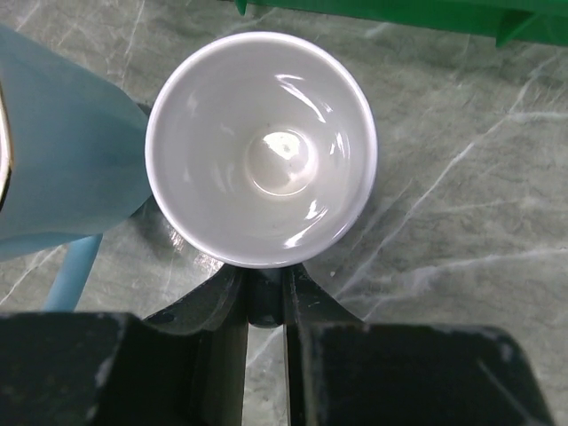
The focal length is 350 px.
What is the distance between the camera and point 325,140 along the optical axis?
0.132m

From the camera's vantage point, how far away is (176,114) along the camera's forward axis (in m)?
0.107

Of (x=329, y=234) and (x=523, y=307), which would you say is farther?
(x=523, y=307)

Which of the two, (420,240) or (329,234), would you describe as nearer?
(329,234)

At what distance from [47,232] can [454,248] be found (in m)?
0.183

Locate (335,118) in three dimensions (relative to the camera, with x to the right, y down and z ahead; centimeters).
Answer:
(1.7, -3.2, 11.5)

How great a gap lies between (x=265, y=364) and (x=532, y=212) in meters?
0.165

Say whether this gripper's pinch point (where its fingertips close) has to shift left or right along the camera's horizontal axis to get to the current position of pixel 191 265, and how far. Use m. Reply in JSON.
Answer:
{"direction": "left", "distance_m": 0.047}

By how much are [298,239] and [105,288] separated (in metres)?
0.153

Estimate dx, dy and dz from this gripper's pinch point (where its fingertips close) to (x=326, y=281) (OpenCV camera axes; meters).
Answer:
(0.030, 0.019, 0.042)

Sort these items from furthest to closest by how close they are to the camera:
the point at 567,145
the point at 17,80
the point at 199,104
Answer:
the point at 567,145
the point at 199,104
the point at 17,80

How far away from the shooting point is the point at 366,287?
0.189 m

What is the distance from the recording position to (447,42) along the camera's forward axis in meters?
0.175

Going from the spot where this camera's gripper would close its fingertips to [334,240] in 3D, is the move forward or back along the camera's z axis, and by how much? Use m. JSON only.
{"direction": "back", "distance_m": 0.050}

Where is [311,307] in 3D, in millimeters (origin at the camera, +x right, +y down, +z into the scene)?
(7, 22, 85)

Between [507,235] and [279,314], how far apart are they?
0.133 m

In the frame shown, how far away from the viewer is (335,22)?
0.180 metres

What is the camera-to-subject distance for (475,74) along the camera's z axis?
6.88 inches

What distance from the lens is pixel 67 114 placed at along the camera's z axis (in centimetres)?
10.5

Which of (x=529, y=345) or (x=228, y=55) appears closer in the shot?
(x=228, y=55)

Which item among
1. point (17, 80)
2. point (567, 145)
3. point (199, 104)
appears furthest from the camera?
point (567, 145)

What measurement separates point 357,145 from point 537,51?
137 mm

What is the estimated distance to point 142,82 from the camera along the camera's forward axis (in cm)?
19.4

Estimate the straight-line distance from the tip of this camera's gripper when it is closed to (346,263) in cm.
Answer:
5.8

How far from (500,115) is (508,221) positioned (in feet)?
0.178

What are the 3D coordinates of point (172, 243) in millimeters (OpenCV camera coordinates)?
(-63, 16, 200)

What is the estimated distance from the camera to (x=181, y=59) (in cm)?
19.1
